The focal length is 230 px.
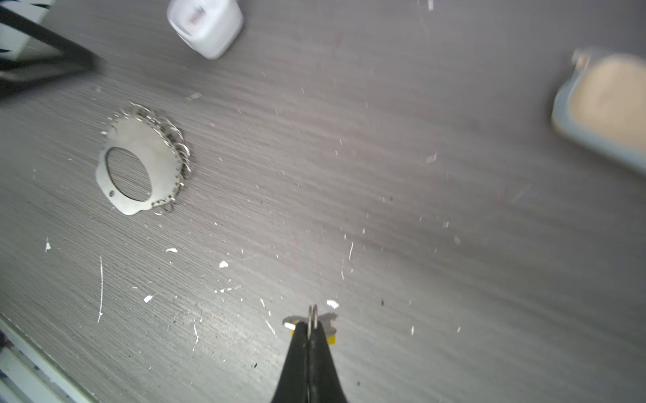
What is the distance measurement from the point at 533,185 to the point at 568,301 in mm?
107

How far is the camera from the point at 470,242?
9.18 inches

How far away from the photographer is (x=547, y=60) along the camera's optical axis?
0.865 ft

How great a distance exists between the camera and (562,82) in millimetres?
255

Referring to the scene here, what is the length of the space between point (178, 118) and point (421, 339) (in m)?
0.41

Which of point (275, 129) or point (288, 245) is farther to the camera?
point (275, 129)

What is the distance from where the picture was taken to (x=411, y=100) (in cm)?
28.1

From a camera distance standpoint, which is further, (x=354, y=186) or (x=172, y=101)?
(x=172, y=101)

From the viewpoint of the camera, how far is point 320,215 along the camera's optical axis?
0.27m

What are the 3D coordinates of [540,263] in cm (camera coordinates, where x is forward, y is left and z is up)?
(21.9, -22.6, -5.5)

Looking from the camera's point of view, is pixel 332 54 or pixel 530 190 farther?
pixel 332 54

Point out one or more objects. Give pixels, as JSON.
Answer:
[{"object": "keys", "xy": [330, 337]}, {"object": "keyring", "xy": [150, 139]}]

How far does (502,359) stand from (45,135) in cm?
69.5

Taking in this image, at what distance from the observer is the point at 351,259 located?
0.821ft

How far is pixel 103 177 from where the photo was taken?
0.34m

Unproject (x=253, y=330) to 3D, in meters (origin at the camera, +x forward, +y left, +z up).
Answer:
(0.251, 0.061, -0.133)

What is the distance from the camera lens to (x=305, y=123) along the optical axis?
300mm

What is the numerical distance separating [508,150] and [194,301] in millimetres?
393
